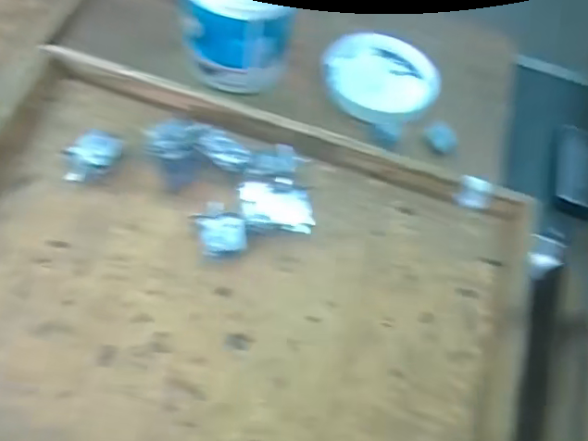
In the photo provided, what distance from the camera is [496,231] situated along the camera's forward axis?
1.703ft

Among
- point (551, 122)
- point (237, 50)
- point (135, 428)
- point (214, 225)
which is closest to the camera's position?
point (135, 428)

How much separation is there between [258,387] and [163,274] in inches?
5.09

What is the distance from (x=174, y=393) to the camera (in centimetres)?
45.5

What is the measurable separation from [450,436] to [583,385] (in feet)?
0.374

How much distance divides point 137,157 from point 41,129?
0.302 feet

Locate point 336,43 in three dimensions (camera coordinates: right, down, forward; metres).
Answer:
(0.050, -0.208, 0.648)

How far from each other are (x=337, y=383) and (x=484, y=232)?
20.0 centimetres

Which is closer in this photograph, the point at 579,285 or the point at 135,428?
the point at 135,428

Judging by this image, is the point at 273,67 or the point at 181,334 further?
the point at 273,67

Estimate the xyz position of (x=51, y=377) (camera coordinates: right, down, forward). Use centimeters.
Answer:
(-19.0, 12.3, 44.9)

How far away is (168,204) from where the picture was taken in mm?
521

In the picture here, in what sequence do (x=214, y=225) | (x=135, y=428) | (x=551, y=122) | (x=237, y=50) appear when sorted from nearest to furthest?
(x=135, y=428)
(x=214, y=225)
(x=237, y=50)
(x=551, y=122)

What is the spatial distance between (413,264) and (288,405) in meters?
0.169

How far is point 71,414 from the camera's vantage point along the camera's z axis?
1.455ft

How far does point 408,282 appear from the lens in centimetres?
50.8

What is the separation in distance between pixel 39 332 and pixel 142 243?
0.354 ft

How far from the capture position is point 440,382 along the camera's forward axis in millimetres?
468

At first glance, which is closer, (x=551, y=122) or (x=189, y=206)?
(x=189, y=206)

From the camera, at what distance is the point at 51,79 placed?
526 millimetres

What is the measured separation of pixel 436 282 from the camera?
20.02 inches

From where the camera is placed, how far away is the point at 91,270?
49.0cm

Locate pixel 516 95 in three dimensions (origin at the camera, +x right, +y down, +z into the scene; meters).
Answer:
(0.274, -0.154, 0.669)
